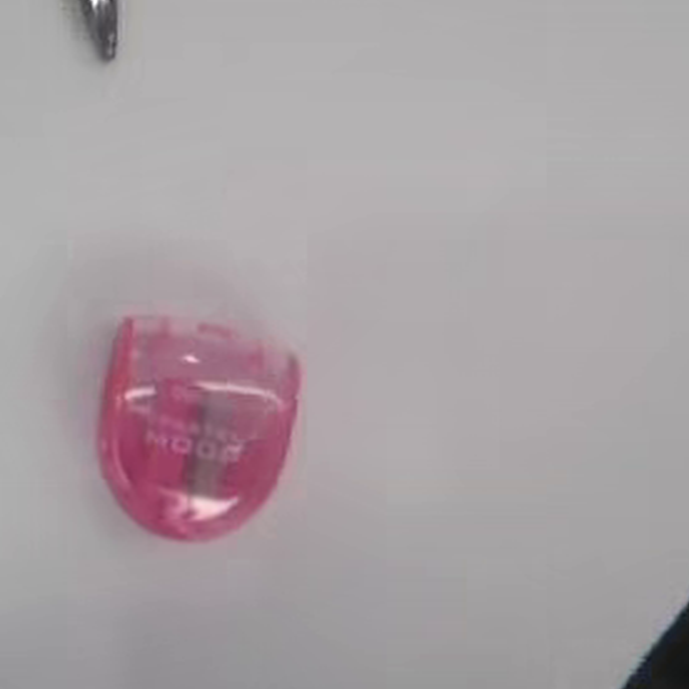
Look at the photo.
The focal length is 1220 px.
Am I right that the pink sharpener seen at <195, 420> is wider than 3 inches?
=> no
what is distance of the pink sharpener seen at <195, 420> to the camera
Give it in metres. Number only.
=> 0.22
